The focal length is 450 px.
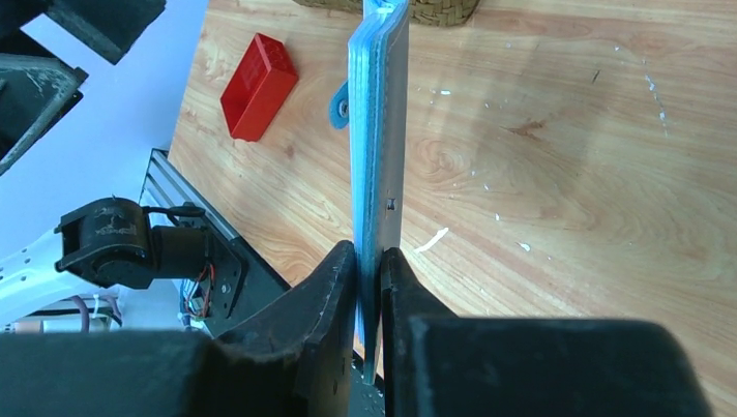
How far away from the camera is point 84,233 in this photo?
0.458 metres

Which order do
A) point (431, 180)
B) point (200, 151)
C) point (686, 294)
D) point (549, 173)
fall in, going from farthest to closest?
point (200, 151), point (431, 180), point (549, 173), point (686, 294)

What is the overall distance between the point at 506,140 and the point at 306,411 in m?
0.240

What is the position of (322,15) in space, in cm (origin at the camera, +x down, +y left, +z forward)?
(-19.4, 4.6, 44.2)

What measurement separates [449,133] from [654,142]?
0.425ft

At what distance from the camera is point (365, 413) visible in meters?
0.342

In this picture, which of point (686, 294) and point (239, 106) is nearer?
point (686, 294)

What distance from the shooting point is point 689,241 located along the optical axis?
7.81 inches

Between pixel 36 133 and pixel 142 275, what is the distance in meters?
0.270

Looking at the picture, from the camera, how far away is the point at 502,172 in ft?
0.901

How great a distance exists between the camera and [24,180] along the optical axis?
68.0 cm

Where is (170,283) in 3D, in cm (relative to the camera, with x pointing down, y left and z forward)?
(10.8, 28.6, 65.6)

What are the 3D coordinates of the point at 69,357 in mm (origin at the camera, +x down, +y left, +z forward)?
(11, 22, 34)

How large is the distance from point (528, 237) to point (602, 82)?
95mm

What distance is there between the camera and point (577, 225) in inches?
9.35

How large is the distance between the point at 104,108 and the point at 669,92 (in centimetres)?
75.5

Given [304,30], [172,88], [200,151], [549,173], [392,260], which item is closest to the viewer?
[392,260]

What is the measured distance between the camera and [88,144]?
2.342 feet

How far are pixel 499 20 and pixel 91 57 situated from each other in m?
0.629

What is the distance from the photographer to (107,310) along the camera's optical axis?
81.1 cm

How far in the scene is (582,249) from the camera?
0.769 feet

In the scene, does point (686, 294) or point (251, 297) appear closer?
point (686, 294)

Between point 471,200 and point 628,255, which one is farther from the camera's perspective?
point 471,200
